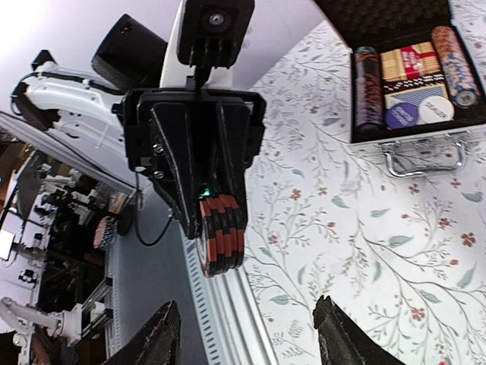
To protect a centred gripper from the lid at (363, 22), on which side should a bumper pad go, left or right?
right
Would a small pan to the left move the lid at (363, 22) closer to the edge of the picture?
yes
